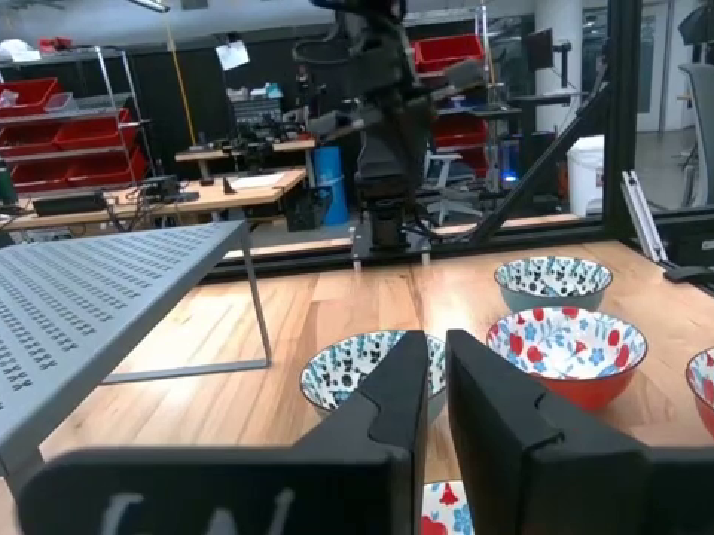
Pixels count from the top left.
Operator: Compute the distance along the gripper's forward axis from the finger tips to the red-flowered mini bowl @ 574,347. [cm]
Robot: 28.1 centimetres along the approach axis.
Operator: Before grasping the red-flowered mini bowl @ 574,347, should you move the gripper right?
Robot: Yes.
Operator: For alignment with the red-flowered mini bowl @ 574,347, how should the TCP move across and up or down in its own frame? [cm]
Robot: Shift 14.8 centimetres to the right and 15.2 centimetres down.
